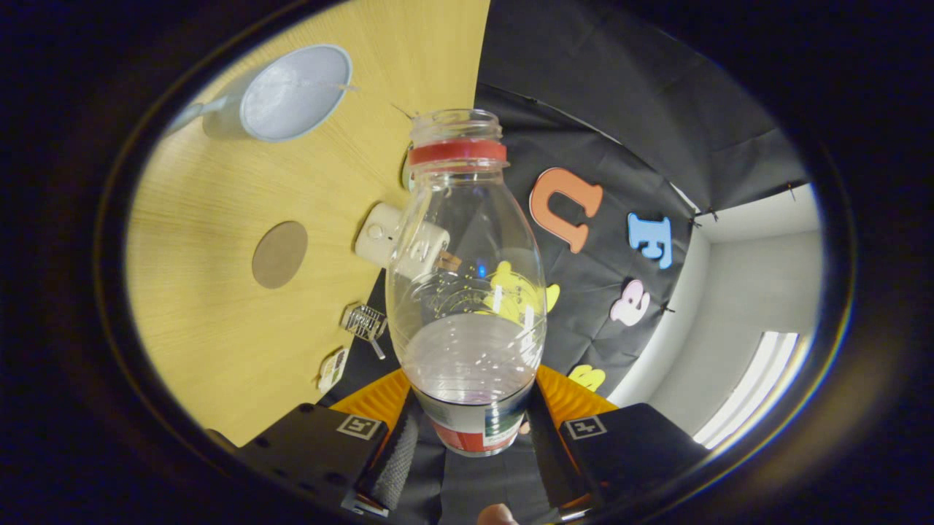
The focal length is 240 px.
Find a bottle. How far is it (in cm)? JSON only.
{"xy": [465, 275], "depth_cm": 7.7}
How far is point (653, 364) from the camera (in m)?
1.176
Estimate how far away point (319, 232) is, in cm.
33.6
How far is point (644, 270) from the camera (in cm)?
98.5
